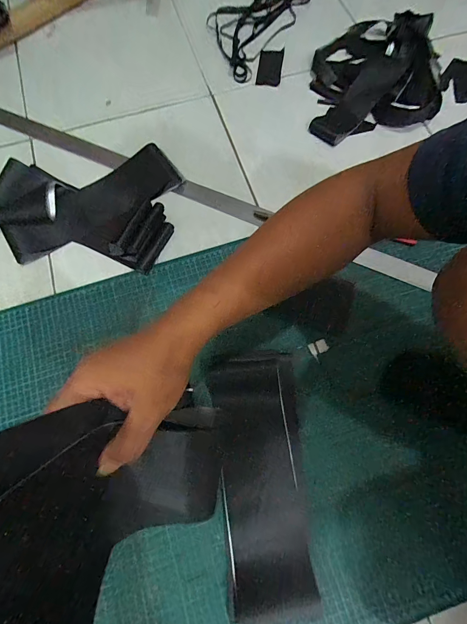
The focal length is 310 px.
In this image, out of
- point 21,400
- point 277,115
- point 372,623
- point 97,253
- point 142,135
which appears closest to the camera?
point 372,623

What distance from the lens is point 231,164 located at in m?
0.647

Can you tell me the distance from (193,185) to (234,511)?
56.0 centimetres

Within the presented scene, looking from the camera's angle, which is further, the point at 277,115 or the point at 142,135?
the point at 277,115

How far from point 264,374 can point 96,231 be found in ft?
1.305

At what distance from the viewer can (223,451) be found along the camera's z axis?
0.472 m

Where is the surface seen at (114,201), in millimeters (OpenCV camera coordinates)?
(-224, -208, 595)

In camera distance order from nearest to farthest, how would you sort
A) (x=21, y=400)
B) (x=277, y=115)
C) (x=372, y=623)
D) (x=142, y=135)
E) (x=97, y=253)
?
1. (x=372, y=623)
2. (x=21, y=400)
3. (x=97, y=253)
4. (x=142, y=135)
5. (x=277, y=115)

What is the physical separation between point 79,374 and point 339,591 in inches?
17.84

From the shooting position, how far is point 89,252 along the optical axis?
57.1 cm

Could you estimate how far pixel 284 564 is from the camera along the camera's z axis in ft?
1.389

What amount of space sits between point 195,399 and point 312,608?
312 mm

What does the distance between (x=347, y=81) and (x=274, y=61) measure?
164 millimetres

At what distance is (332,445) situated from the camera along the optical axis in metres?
0.469

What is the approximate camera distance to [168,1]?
0.757 meters

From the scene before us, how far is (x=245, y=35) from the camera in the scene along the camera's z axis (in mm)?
743

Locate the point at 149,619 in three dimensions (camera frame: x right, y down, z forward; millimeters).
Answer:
(-111, 404, 402)

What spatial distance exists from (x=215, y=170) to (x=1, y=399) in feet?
1.858

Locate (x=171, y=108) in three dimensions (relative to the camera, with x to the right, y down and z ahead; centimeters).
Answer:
(-12.4, -40.3, 63.2)

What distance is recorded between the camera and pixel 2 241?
0.564 meters

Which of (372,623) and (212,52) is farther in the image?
(212,52)

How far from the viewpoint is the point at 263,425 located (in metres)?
0.485

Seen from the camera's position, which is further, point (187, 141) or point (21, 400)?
point (187, 141)
